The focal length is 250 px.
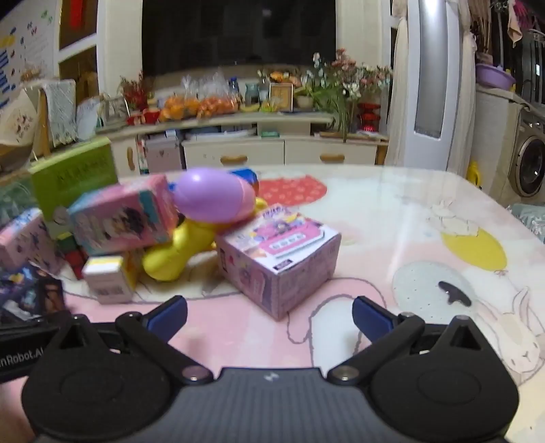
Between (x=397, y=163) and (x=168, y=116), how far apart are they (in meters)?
1.292

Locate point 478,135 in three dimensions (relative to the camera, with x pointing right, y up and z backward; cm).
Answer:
(154.6, 77.0, -130.7)

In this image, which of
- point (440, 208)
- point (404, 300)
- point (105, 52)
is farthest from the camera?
point (105, 52)

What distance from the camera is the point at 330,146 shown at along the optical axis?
130.9cm

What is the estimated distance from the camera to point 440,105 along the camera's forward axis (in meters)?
1.040

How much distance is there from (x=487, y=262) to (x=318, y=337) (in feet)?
0.753

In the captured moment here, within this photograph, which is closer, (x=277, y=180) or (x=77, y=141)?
(x=277, y=180)

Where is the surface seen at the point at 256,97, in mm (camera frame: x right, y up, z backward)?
(-96, 839, -1355)

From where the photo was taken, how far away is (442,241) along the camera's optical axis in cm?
25.4

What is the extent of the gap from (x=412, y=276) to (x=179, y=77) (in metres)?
1.665

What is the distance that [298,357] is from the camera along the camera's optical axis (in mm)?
150

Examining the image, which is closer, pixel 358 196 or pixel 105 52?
pixel 358 196

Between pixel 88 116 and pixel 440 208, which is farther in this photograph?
pixel 88 116

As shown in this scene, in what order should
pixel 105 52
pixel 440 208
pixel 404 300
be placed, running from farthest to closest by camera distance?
pixel 105 52, pixel 440 208, pixel 404 300

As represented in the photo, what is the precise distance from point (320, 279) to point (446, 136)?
1.470 meters

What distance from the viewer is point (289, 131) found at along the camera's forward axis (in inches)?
51.12

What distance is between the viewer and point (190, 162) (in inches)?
50.85

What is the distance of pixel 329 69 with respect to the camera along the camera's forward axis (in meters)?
1.252

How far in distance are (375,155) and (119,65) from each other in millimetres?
1780

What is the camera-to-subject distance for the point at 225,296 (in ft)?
0.641

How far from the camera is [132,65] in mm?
1186

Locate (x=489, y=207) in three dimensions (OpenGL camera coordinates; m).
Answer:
(0.404, 0.057, -0.340)

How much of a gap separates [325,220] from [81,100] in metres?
1.996
